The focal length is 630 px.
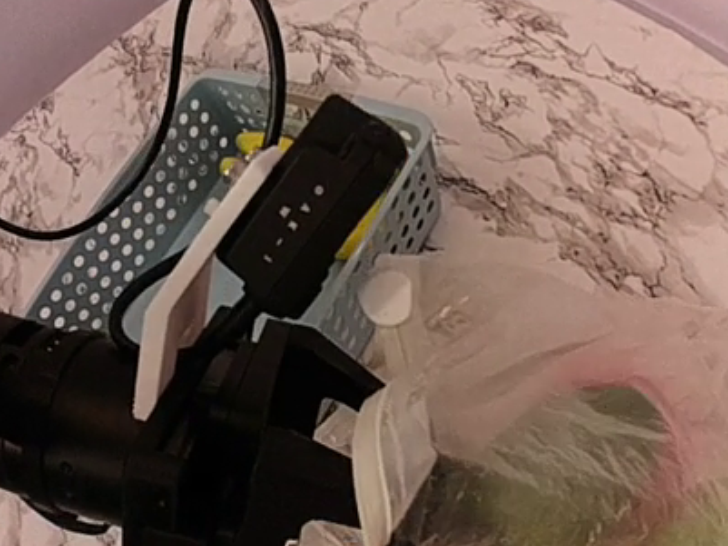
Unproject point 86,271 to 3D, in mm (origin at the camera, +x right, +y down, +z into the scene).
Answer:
(-203, -1, 427)

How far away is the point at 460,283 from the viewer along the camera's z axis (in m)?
0.400

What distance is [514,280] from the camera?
1.286 feet

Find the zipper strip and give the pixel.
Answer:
(382,454)

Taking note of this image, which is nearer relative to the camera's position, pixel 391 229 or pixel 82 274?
pixel 391 229

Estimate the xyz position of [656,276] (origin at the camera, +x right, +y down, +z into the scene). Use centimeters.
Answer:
(18.4, 0.3, 36.6)

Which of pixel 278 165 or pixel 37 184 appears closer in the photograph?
pixel 278 165

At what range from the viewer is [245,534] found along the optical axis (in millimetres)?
146

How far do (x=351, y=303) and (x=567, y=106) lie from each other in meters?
0.237

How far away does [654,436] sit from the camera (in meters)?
0.318

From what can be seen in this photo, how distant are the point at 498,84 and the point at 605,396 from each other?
261mm

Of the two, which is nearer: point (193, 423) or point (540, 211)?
point (193, 423)

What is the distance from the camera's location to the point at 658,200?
1.276 feet

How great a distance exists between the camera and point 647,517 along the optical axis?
0.957 ft

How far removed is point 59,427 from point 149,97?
1.705 ft

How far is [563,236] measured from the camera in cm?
39.8

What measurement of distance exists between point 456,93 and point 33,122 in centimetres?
50.2

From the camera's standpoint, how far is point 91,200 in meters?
0.556
